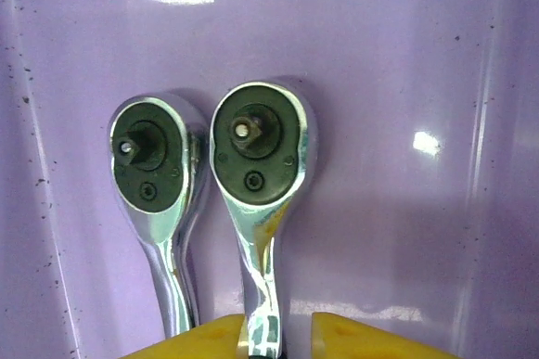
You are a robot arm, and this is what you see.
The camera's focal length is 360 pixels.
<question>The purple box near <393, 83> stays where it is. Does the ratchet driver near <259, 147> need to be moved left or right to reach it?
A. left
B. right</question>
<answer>B</answer>
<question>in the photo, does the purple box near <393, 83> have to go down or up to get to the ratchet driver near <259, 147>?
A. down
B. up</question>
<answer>A</answer>
